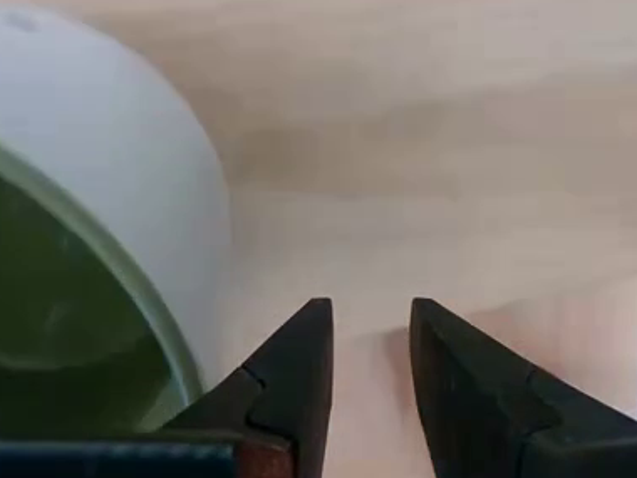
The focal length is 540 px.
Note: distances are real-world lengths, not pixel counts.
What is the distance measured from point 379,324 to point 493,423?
110 mm

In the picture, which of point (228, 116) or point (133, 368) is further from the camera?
point (133, 368)

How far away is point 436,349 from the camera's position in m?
0.08

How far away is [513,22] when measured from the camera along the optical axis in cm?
14.6

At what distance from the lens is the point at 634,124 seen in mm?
162

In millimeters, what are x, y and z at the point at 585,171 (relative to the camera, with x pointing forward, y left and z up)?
(166, -83, 21)

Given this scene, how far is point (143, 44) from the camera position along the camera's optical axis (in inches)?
5.29

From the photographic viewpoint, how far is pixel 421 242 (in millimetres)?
167

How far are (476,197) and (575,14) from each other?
0.06 metres

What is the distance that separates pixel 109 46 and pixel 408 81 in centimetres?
7.7

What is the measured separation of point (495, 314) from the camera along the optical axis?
235 mm

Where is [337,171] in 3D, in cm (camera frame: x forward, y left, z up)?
(15.4, -0.6, 1.9)

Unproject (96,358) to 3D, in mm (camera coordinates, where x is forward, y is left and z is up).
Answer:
(169, 69, -37)

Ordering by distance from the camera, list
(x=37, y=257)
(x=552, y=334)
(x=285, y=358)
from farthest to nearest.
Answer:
(x=552, y=334) → (x=37, y=257) → (x=285, y=358)

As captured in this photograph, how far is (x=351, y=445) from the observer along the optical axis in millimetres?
250

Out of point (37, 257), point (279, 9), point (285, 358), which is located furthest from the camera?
point (37, 257)

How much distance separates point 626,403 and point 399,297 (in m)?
0.17

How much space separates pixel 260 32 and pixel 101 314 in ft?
0.31

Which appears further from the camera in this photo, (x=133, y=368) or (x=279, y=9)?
(x=133, y=368)

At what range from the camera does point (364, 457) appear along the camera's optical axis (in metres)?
0.25

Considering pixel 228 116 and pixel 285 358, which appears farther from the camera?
pixel 228 116

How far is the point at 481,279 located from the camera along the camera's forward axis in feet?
0.57

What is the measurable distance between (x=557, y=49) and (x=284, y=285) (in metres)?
0.10
